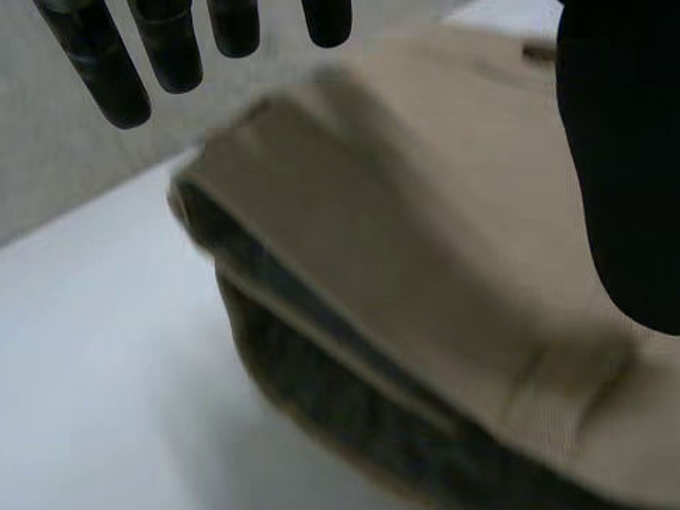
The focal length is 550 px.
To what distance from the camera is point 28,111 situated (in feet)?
1.875

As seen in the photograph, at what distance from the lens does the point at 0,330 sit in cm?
48.3

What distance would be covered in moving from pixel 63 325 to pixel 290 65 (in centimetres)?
42.6

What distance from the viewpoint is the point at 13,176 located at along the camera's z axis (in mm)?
581

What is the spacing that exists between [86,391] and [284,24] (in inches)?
19.58

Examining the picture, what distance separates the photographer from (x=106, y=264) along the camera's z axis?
1.722 feet

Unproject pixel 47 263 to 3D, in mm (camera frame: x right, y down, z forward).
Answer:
(-293, 8, 549)

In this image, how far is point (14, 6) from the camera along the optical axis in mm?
537

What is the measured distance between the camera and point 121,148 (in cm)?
63.2

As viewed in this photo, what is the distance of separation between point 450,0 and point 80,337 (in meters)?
0.692

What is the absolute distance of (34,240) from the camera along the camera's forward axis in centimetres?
58.9

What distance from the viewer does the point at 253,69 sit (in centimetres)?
68.6

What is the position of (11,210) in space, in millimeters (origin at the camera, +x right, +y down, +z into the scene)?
(-353, -49, 589)

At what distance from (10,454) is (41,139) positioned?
345 mm

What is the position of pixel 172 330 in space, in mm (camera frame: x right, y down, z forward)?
(-134, 60, 442)

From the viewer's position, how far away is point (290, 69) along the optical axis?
2.339 feet
